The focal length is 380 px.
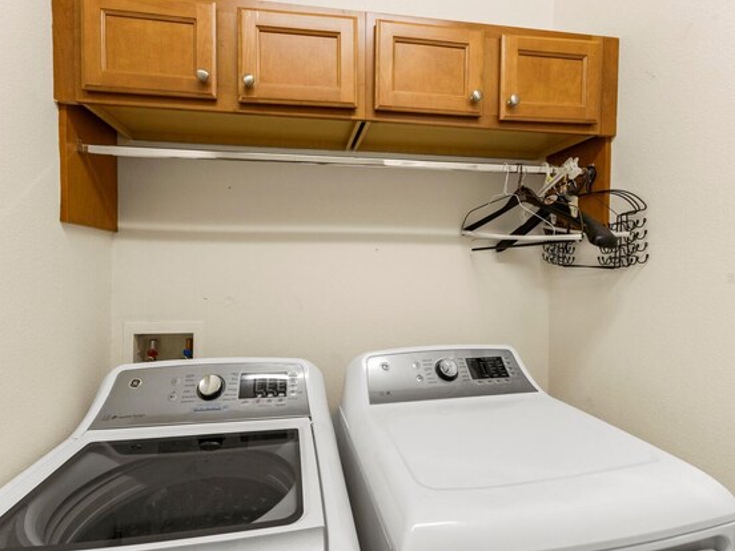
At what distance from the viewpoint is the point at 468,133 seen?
134 centimetres

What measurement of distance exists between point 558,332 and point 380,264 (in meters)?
0.82

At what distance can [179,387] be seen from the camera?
1071 millimetres

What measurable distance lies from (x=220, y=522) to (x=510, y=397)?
0.87 m

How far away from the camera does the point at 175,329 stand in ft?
4.51

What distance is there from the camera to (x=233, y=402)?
3.49 ft

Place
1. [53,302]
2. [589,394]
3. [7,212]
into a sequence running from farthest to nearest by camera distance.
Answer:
[589,394]
[53,302]
[7,212]

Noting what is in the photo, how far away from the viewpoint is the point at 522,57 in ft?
3.96

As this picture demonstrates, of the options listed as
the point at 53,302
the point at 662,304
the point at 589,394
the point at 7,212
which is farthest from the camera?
the point at 589,394

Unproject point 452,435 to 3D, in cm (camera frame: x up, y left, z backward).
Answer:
(-37, -20, -89)

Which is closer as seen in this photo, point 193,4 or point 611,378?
point 193,4

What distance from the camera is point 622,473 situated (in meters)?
0.73

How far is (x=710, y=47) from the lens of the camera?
104 cm

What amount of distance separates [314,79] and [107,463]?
111cm

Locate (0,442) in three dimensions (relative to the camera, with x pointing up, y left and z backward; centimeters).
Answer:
(-35, 78, -77)

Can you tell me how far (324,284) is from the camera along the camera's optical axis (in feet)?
4.91

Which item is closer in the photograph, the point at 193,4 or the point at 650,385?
the point at 193,4

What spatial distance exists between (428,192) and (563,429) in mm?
986

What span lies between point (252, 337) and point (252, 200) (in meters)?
0.53

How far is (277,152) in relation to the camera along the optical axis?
4.75 feet

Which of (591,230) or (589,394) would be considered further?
(589,394)

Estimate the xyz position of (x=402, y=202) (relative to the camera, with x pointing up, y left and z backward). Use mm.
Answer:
(296, -141, -1563)

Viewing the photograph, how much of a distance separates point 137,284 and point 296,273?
0.58m
